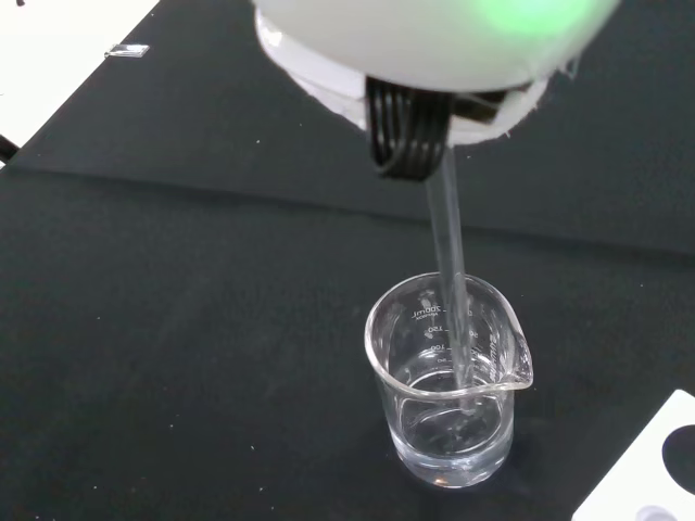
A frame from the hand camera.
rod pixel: x=451, y=282
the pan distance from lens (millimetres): can't see any pan
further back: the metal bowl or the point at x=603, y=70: no metal bowl visible
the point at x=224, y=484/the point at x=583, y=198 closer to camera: point at x=224, y=484
